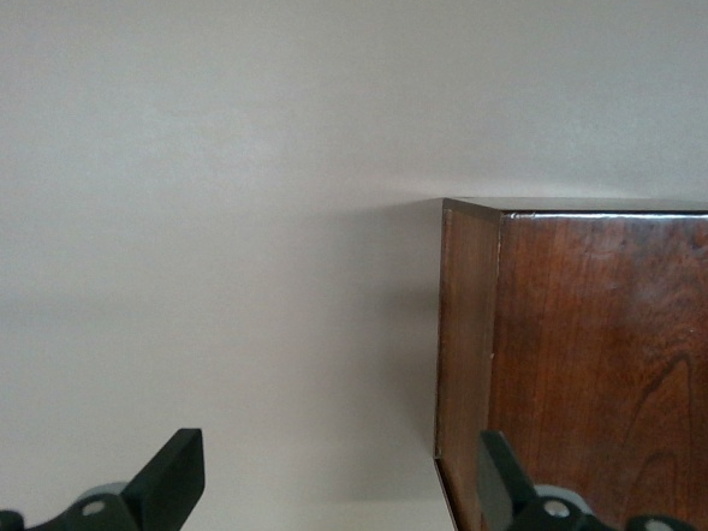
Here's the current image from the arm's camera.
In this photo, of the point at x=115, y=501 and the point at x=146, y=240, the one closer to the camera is the point at x=115, y=501.
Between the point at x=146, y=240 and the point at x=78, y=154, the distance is 120 mm.
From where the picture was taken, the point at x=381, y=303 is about 576 mm away.
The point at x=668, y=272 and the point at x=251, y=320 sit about 438 mm from each other.
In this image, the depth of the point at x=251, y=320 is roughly 577 mm.
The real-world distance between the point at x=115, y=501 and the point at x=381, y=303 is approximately 479 mm.
